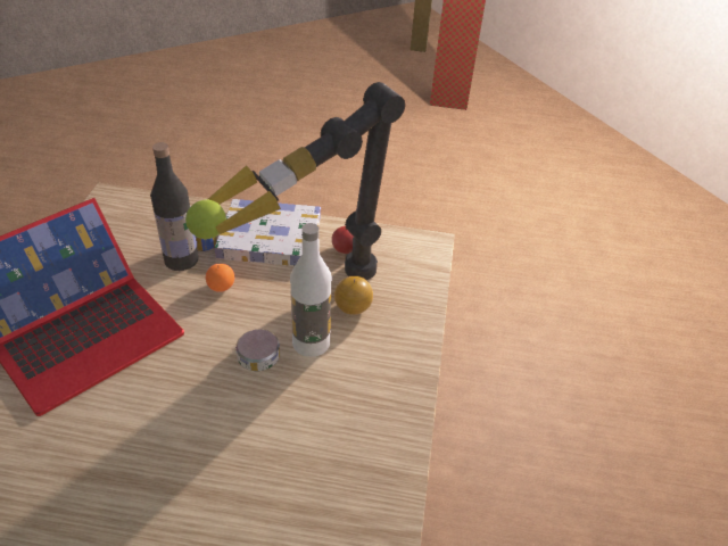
Estimate the true distance between the box at pixel (267,236) and the can at pixel (257,349). I need it in m. -> 0.34 metres.
Estimate the true distance between the spot at pixel (367,485) and the bottle at pixel (172,214). I need it in m. -> 0.68 metres.
Estimate the true distance between the spot at pixel (683,347) and the spot at pixel (289,196). I need it in m. -> 1.63 metres.
Estimate the true distance between the spot at pixel (25,344) and the spot at pixel (331,452). I need it in m. -> 0.64 metres.
